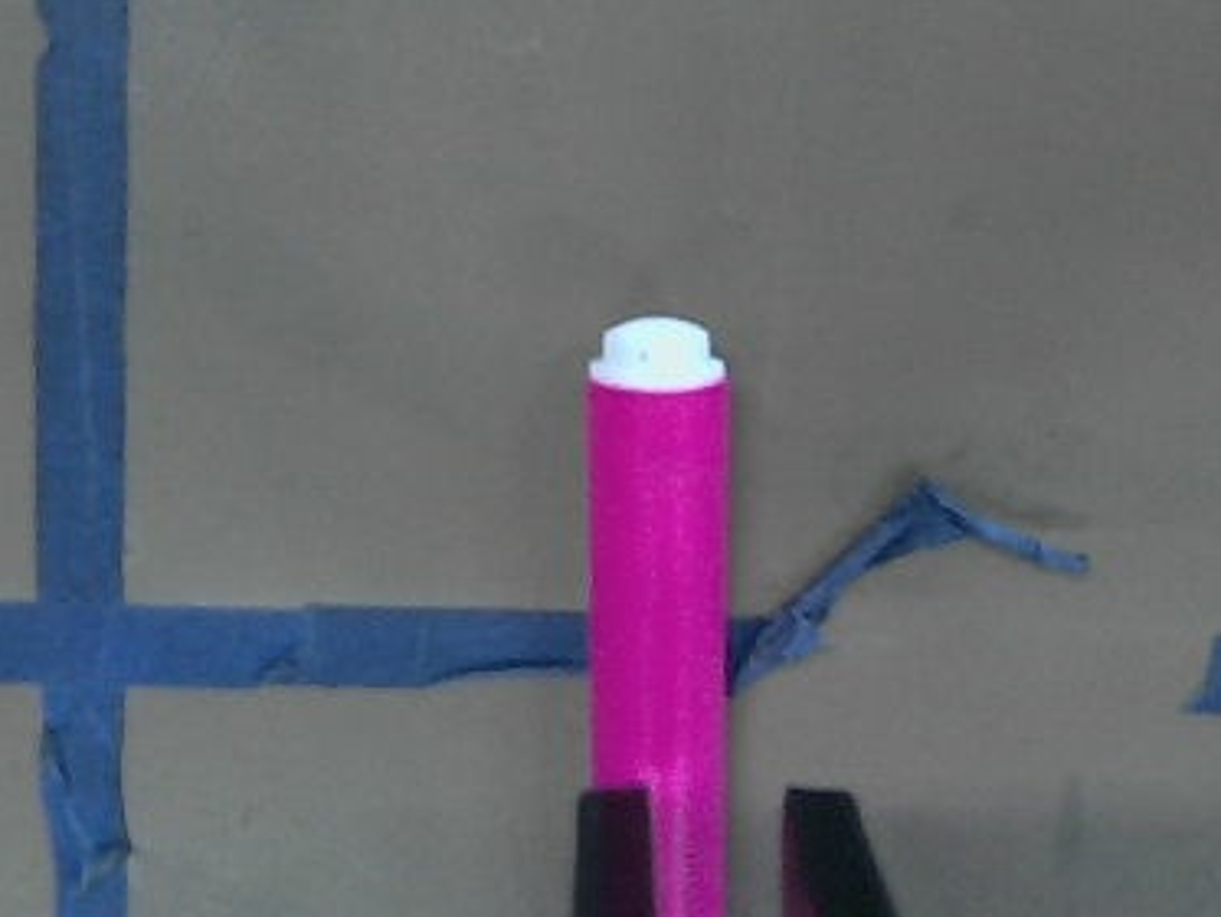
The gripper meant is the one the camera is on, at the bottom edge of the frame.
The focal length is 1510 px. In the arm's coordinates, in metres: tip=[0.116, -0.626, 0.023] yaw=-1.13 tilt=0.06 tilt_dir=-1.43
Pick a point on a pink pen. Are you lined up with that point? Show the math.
Pink pen: at (659, 391)
Where the gripper would land: (705, 848)
Gap right in the picture ~ -0.004 m
Gap up in the picture ~ 0.052 m
Picture right, in the arm's axes = (cos(yaw), sin(yaw)) = (cos(-1.13), sin(-1.13)) = (0.427, -0.904)
Picture up, in the arm's axes = (-sin(yaw), cos(yaw)) = (0.904, 0.427)
Move = gap right * picture right + gap up * picture up = -0.004 * (0.427, -0.904) + 0.052 * (0.904, 0.427) = (0.045, 0.026) m
Goal = tip + move = (0.116, -0.626) + (0.045, 0.026) = (0.161, -0.600) m
Distance to move = sqrt(0.045**2 + 0.026**2) = 0.052 m
Lined up (within 0.02 m)? 0.052 >= 0.02, so no
